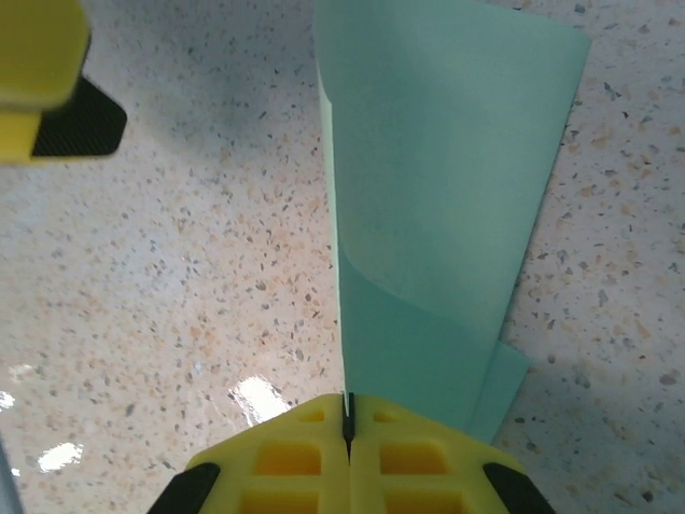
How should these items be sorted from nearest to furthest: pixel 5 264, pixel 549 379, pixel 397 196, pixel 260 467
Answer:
pixel 260 467
pixel 549 379
pixel 397 196
pixel 5 264

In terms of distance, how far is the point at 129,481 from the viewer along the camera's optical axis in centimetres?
15.4

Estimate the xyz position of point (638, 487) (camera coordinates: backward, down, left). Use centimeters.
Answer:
(-9.7, 5.4, -6.9)

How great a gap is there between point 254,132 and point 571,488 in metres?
0.166

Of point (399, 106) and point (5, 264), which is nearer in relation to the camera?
point (399, 106)

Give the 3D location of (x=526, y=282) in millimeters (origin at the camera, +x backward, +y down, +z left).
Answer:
(-120, 7, -53)

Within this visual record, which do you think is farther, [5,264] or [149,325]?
[5,264]

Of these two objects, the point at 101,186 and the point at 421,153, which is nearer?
the point at 421,153

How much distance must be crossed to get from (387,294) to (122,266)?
0.416 feet

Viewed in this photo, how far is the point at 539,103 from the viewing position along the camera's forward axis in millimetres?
134

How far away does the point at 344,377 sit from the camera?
0.433 feet

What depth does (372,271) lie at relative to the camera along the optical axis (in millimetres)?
141

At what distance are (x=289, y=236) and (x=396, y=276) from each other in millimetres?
45

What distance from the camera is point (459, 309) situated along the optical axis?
0.126 meters

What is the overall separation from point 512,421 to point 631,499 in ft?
0.096

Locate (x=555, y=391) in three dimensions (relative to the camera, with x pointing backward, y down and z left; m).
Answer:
(-0.109, 0.035, -0.056)

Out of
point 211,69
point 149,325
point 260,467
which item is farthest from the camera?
point 211,69

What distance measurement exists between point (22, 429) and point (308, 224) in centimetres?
16.0

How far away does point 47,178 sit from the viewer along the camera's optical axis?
238 millimetres

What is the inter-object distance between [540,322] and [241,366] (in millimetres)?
99

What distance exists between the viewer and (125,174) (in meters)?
0.210

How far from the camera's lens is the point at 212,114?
0.197 metres

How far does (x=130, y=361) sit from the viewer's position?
171mm
